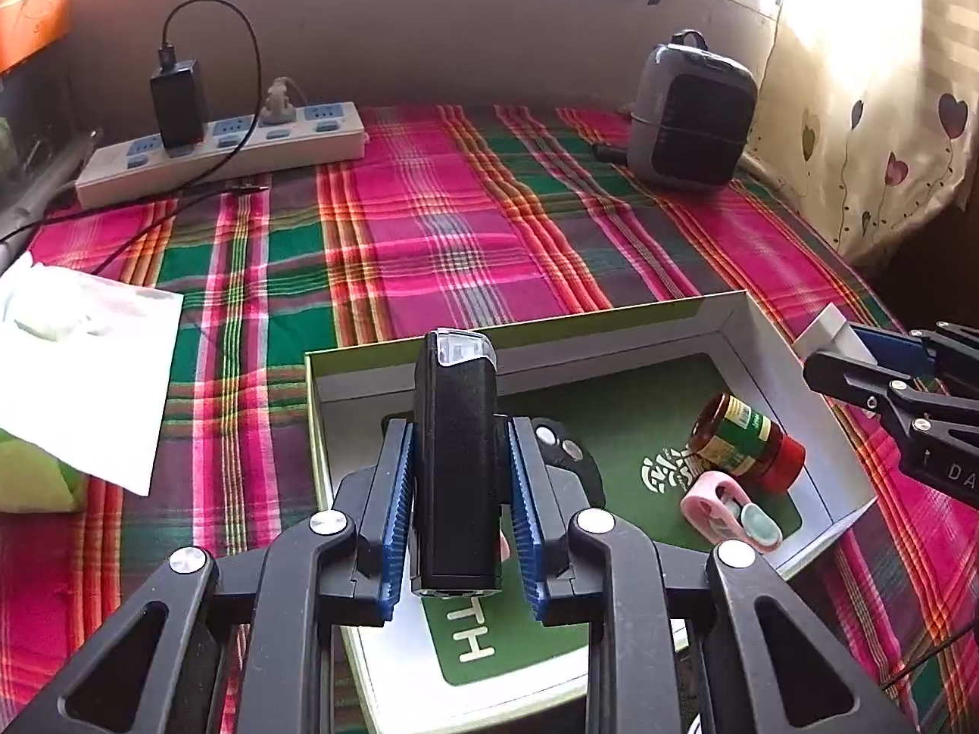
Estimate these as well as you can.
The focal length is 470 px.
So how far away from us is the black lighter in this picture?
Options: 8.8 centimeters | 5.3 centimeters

8.8 centimeters

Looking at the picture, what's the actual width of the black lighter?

1.8 centimeters.

